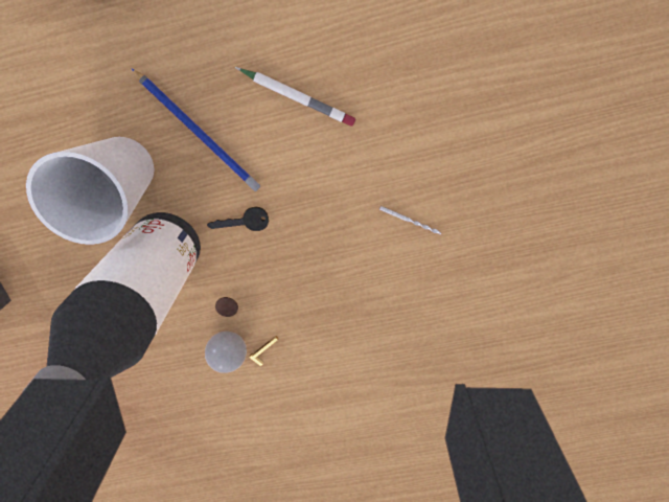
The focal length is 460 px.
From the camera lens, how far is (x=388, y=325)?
45.8 cm

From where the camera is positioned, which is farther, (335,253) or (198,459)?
(198,459)

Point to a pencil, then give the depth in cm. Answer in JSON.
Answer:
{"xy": [195, 130], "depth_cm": 36.2}

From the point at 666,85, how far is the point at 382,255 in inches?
10.07

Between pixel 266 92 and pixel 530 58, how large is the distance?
0.20m

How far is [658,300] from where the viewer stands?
0.44 m

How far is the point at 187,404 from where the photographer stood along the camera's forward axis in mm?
510

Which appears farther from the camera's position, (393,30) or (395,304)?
(395,304)

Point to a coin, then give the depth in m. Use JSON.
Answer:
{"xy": [227, 306], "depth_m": 0.446}

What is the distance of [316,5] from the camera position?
327 mm

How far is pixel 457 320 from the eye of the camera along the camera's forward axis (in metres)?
0.45

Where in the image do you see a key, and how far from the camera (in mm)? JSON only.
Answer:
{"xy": [248, 220], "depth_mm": 402}

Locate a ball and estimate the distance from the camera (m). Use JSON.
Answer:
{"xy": [225, 351], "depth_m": 0.430}

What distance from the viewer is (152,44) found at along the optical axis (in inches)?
13.37

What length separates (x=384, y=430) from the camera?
0.53 m

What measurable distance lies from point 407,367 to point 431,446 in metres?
0.12

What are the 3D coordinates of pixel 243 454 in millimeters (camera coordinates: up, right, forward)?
(-241, -109, 547)

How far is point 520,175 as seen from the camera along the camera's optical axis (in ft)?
1.26

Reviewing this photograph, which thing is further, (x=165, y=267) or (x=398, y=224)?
(x=398, y=224)

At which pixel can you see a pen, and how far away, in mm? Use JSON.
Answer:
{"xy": [299, 96], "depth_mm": 349}

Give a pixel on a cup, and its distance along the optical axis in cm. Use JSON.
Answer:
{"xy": [88, 189], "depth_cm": 36.3}

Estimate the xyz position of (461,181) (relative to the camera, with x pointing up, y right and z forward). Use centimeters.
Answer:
(5.8, 10.7, 38.7)

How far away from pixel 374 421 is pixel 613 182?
13.40 inches
